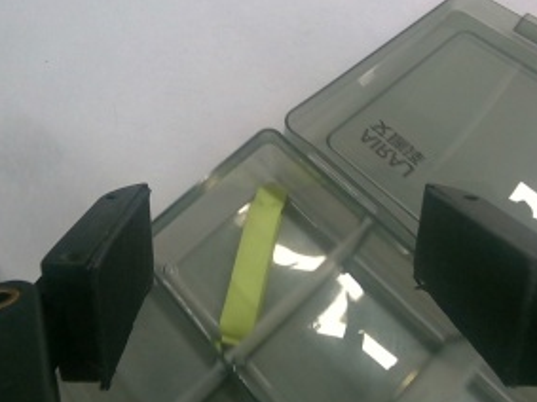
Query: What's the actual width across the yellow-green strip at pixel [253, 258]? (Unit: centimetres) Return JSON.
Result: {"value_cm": 1.4}
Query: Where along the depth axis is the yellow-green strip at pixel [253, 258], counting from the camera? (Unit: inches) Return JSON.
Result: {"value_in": 6.3}
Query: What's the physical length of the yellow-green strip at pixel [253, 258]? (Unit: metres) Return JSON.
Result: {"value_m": 0.068}
